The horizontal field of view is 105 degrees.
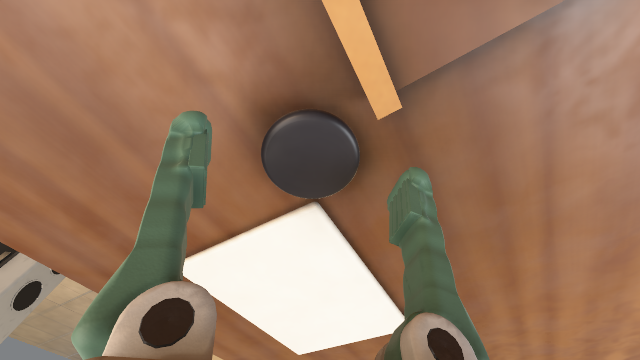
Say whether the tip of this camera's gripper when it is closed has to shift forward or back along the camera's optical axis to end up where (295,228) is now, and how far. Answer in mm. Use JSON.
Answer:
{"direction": "forward", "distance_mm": 62}

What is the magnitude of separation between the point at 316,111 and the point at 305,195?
2.18 inches

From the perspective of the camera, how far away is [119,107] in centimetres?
15.2

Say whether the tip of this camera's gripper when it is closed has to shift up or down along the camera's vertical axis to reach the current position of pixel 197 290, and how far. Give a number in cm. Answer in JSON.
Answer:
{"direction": "down", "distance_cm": 3.4}

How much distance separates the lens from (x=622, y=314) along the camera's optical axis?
276 millimetres

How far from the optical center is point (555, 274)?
0.780 ft

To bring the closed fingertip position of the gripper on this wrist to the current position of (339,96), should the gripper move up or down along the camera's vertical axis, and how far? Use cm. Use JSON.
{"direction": "up", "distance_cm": 4.0}

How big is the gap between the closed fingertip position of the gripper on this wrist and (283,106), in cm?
4.2

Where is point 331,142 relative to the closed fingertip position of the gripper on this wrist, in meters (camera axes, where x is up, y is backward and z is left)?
(0.012, -0.004, -0.012)

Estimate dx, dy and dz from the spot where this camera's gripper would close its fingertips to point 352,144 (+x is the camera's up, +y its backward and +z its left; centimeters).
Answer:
(1.1, -0.4, -2.4)

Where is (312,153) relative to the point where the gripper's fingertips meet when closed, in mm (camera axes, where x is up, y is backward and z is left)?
(6, -8, -1)

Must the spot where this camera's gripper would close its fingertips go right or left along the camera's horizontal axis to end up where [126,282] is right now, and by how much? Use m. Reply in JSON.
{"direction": "left", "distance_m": 0.037}

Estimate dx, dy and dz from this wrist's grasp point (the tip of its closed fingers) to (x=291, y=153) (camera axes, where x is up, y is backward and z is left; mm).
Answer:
(6, -8, 11)

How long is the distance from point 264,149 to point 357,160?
0.180 ft

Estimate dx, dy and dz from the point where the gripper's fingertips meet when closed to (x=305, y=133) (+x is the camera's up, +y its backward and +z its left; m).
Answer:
(0.016, -0.001, 0.002)

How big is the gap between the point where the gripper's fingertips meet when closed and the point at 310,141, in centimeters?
1.3

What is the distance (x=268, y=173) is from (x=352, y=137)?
5.5cm

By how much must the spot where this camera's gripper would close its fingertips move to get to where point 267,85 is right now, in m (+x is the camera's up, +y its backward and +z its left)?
(0.046, -0.008, 0.025)

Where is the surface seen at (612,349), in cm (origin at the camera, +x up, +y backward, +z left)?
(-22.4, -32.5, -38.6)

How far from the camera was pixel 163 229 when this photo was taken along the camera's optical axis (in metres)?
0.07
